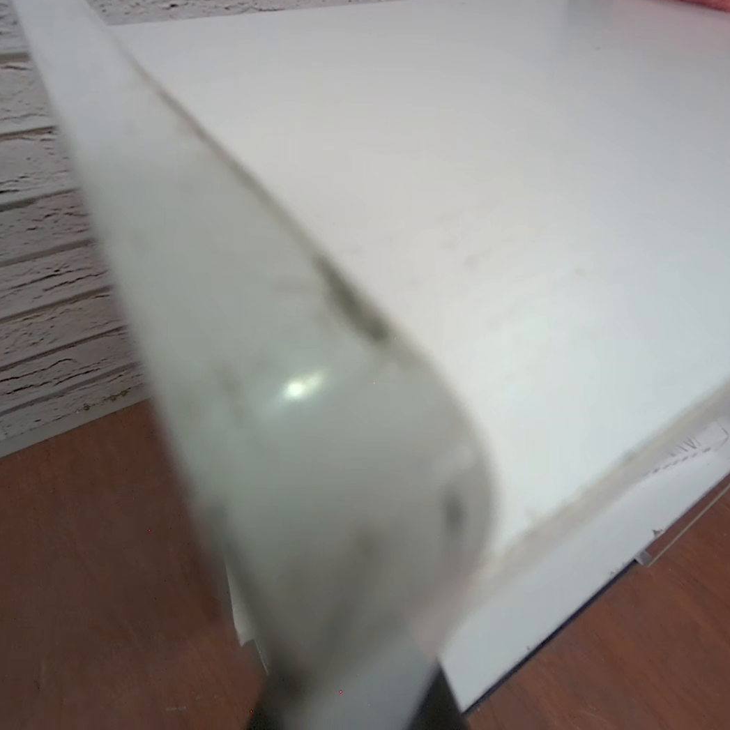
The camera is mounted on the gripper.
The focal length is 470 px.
For the fingers to point right at the board at column 533, row 184, the wrist-cam view says move up.
The side of the gripper that the board at column 533, row 184 is on is the right.
In the gripper's forward direction, the gap from the tips to the board at column 533, row 184 measures 0.02 m.
